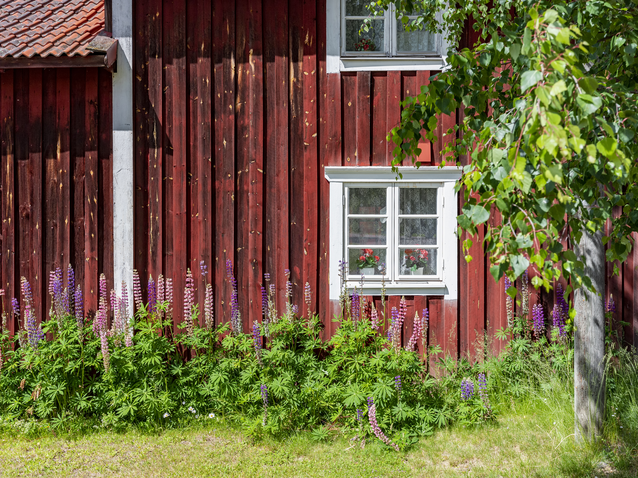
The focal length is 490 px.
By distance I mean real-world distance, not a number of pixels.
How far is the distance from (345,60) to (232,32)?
1.28 metres

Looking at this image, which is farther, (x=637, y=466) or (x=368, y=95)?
(x=368, y=95)

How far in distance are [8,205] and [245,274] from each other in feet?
9.08

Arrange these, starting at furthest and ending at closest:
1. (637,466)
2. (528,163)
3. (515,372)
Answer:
(515,372) > (637,466) > (528,163)

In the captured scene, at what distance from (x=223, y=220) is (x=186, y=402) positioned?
6.34 feet

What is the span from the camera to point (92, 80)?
5.33 meters

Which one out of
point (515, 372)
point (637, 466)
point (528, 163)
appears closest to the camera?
point (528, 163)

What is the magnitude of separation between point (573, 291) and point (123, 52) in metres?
5.07

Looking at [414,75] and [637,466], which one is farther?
[414,75]

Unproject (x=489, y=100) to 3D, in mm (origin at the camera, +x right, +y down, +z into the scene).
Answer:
(1913, -1559, 5476)

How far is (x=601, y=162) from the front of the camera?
2.05 metres

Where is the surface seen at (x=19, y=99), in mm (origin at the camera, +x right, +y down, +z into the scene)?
(-3327, -1549, 5362)

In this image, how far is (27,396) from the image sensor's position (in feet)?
15.2

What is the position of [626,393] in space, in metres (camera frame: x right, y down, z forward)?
(2.90, 1.45, 4.60)

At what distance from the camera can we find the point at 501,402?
481cm

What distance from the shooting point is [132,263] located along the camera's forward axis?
5.29 m

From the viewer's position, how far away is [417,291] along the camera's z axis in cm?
538

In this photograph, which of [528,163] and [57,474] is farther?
[57,474]

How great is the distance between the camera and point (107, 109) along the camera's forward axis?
534cm

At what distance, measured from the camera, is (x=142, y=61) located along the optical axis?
534cm

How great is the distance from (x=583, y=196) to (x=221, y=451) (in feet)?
11.4

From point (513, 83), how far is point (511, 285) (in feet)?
7.43

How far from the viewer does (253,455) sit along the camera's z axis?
4159 millimetres
